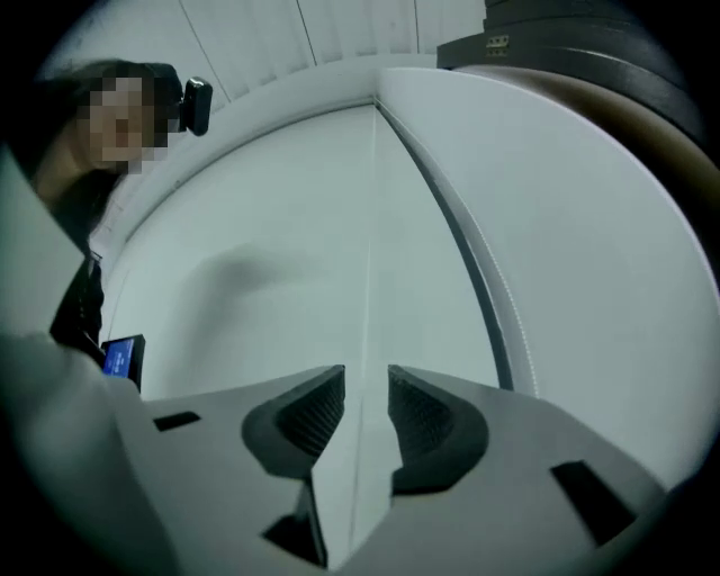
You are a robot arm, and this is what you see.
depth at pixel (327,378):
8.9 cm
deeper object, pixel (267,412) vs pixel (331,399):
Pixel (331,399)
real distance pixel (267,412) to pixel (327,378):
4.5 cm
